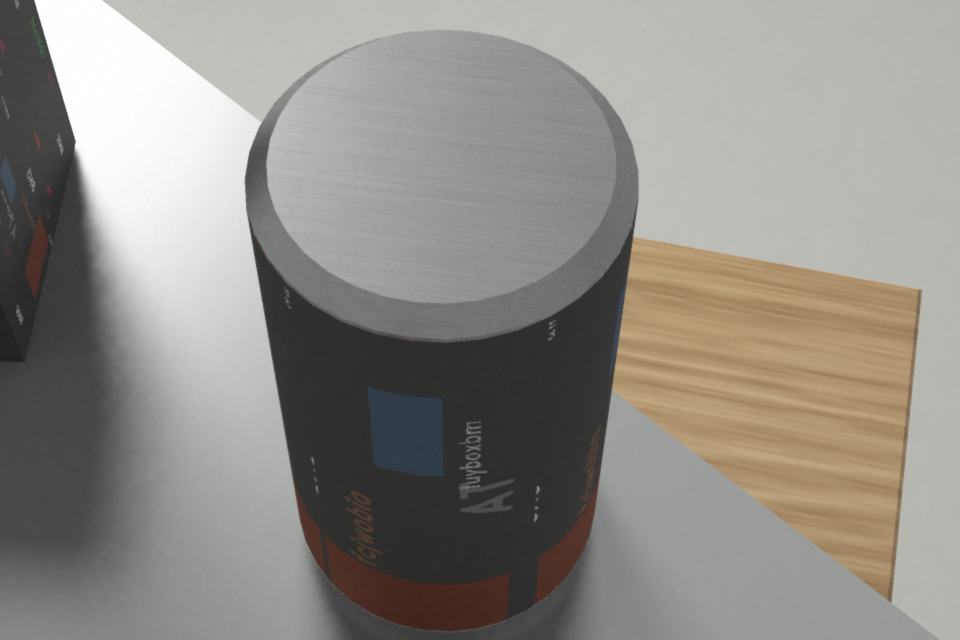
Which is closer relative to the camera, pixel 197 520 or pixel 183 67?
pixel 197 520

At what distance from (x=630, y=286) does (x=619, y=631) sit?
1.330 feet

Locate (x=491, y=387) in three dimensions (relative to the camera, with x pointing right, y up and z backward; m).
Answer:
(0.002, -0.011, -0.281)

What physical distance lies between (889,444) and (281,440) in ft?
1.288

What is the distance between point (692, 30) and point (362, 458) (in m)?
1.790

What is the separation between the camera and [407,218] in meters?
0.275

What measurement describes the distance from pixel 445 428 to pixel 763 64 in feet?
5.832

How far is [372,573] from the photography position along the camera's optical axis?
1.133ft

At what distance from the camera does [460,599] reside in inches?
13.71

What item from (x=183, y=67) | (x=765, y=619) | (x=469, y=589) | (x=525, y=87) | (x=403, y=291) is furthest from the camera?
(x=183, y=67)

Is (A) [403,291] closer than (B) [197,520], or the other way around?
(A) [403,291]

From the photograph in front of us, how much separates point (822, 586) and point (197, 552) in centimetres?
13.8

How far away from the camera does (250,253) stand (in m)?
0.422

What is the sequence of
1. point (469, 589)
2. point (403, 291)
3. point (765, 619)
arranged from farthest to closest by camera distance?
point (765, 619) > point (469, 589) > point (403, 291)

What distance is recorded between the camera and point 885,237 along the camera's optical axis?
1866 mm

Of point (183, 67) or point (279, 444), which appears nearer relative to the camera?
point (279, 444)

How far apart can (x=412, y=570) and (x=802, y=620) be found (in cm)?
9.0

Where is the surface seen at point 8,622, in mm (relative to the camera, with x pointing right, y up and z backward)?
(-101, -65, -367)

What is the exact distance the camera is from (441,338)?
0.267m

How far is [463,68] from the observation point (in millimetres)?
293

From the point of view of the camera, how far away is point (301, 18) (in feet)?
6.694

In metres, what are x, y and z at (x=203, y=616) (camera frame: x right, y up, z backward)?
(-0.060, -0.064, -0.368)

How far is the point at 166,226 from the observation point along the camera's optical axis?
426mm
